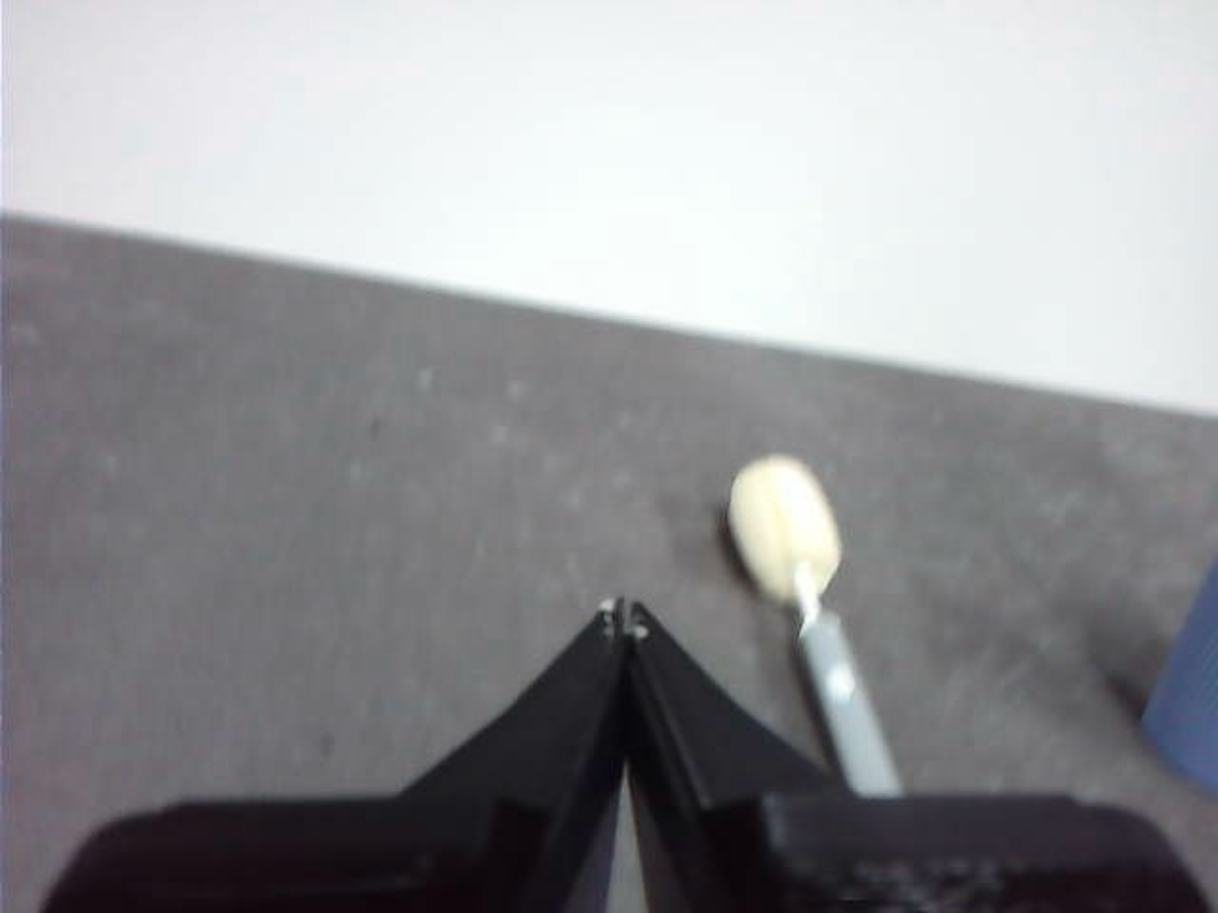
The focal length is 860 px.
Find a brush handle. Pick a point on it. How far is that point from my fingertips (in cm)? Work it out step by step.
Where the fingertips would meet: at (622, 632), depth ≈ 13.3 cm
Brush handle: at (861, 746), depth ≈ 35.8 cm
Ahead = object depth - fingertip depth = 35.8 - 13.3 = 22.5 cm
Right of the fingertips ≈ 9.8 cm
Down from the fingertips ≈ 9.2 cm
Straight-line distance = sqrt(ahead^2 + right^2 + down^2) = sqrt(22.5^2 + 9.8^2 + 9.2^2) = 26.2 cm
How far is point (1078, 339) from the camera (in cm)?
91.1
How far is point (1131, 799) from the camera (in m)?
0.40
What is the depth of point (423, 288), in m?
0.76
